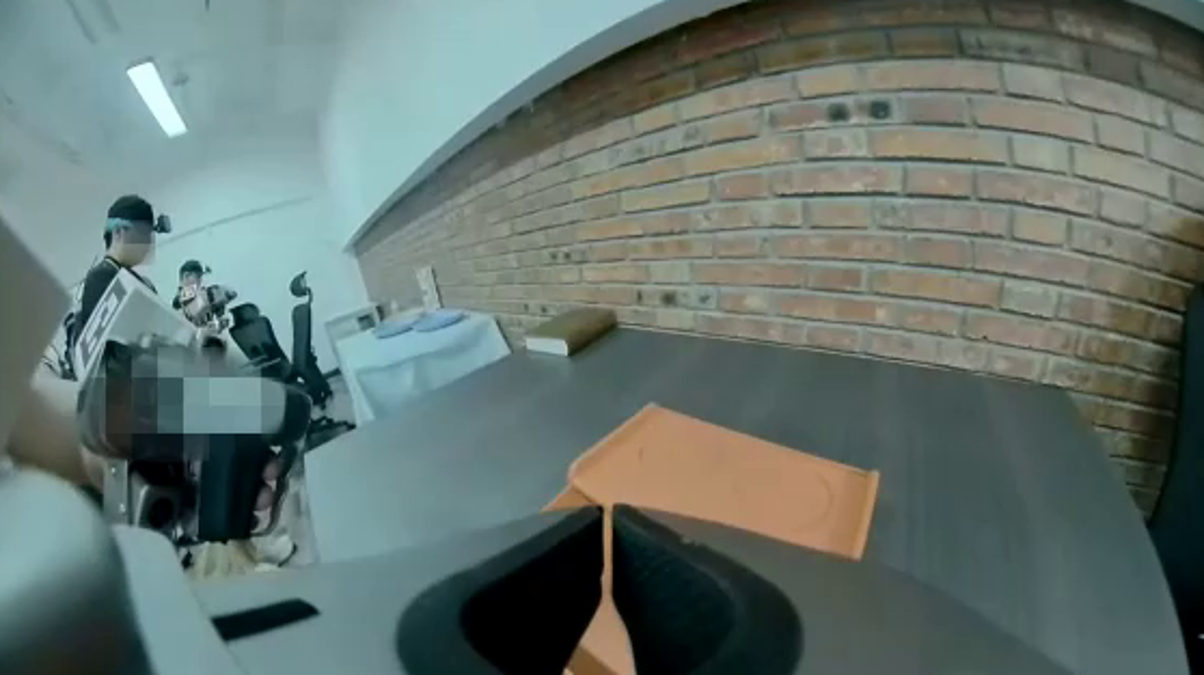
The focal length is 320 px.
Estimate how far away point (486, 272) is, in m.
1.23
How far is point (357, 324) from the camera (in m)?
2.61
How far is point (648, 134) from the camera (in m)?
0.63
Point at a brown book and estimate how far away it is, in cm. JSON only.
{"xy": [568, 331], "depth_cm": 77.7}
